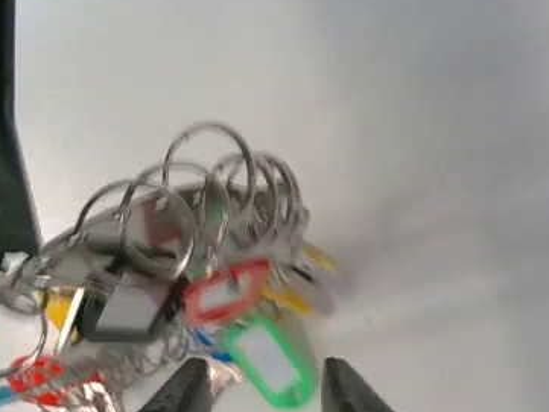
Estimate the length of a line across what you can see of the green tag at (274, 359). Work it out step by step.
Real size ~ 2.4 cm
Opposite edges: (249, 382), (291, 344)
Size in pixels = sqrt((291 - 249)**2 + (382 - 344)**2) = 57 px
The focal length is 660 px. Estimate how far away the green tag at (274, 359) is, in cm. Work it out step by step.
Depth = focal length * real size / size in pixels = 660 * 2.4 / 57 = 27.8 cm
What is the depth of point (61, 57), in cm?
31.6
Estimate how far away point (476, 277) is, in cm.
27.6
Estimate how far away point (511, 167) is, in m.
0.277
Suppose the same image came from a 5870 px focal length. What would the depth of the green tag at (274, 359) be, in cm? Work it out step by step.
Depth = focal length * real size / size in pixels = 5870 * 2.4 / 57 = 247.2 cm
